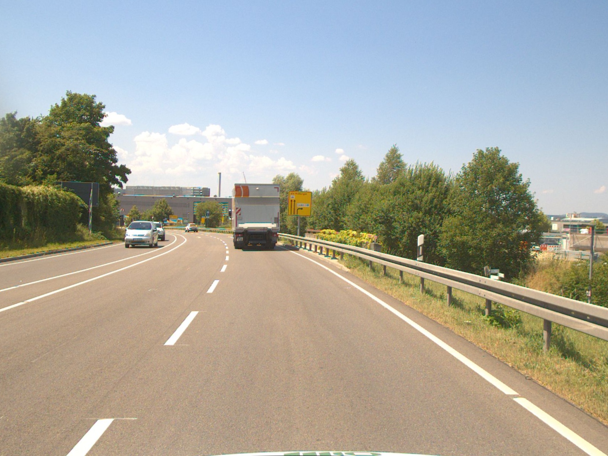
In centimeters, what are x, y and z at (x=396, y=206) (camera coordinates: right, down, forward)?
(722, -157, 4761)

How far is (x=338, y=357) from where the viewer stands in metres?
7.12

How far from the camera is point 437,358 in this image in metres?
7.04

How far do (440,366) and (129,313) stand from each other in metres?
5.60

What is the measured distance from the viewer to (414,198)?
46.5 meters

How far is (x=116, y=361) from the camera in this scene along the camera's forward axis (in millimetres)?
6707

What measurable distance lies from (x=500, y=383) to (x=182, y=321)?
17.1 feet

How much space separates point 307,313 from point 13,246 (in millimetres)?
23886

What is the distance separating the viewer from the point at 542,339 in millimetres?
7489

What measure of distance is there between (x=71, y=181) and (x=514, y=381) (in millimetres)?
49472

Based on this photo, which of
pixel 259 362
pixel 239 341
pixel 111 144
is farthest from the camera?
pixel 111 144

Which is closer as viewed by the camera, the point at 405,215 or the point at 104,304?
the point at 104,304

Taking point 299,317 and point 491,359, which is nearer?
point 491,359

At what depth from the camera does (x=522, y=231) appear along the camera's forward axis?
37540 mm

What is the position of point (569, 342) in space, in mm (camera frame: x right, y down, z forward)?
(3170, 1311, 7366)

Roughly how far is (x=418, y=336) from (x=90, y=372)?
4263mm

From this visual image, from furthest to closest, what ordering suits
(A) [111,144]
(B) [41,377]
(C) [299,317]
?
(A) [111,144]
(C) [299,317]
(B) [41,377]

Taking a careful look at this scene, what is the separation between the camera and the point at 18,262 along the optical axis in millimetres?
22943

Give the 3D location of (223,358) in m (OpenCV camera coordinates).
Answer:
(-0.90, 1.40, 6.90)

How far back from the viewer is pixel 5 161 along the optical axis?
4042 cm

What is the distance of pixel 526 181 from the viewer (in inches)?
1494

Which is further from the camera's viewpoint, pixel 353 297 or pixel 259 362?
pixel 353 297

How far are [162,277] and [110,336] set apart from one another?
861cm
